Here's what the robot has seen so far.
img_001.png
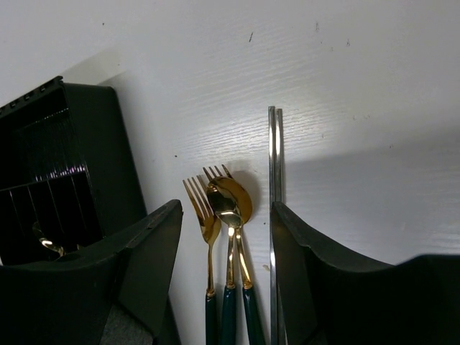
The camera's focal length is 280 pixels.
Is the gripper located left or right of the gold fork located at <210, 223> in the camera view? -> Right.
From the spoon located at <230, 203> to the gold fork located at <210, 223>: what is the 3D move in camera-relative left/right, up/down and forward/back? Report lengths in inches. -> 0.7 inches to the left / 0.8 inches down / 1.0 inches forward.
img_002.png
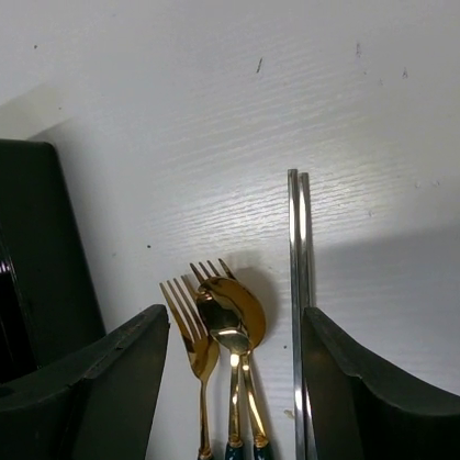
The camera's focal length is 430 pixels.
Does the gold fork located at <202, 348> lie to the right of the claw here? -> No.
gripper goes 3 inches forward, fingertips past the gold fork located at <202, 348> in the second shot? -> Yes.
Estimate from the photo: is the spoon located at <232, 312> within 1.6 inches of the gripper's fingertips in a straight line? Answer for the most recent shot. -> No.
